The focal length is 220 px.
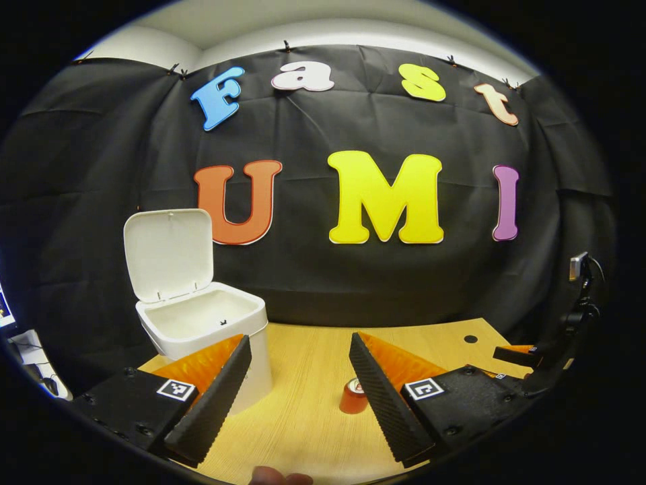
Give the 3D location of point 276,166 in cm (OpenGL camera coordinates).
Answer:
(-14.4, 27.4, -63.4)

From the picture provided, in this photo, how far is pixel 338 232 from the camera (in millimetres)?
641

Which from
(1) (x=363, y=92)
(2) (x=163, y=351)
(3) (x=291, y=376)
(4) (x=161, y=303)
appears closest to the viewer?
(2) (x=163, y=351)

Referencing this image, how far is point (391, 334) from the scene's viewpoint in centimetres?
64.4

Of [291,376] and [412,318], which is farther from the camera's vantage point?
[412,318]

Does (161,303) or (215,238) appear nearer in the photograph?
(161,303)

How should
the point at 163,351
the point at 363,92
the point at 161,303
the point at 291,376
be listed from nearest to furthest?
the point at 163,351 → the point at 161,303 → the point at 291,376 → the point at 363,92

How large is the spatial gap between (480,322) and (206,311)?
0.946 meters

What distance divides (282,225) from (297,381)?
1.682ft

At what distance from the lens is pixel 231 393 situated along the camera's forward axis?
0.082 m

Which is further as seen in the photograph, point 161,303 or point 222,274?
point 222,274

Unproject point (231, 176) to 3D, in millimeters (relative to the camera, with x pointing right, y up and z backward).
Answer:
(-305, 257, -648)

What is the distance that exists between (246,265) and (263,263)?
0.061m

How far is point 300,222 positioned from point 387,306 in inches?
16.53

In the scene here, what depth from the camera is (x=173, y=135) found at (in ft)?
2.025

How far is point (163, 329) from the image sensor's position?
309 mm

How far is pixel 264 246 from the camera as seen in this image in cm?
66.7

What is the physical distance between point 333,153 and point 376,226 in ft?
0.930

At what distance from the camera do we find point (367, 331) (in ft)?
2.210

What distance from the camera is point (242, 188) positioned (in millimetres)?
650

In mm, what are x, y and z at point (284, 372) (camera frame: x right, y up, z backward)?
(-97, -394, -474)

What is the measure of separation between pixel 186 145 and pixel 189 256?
1.927ft

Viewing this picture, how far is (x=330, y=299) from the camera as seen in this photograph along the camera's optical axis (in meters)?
0.673
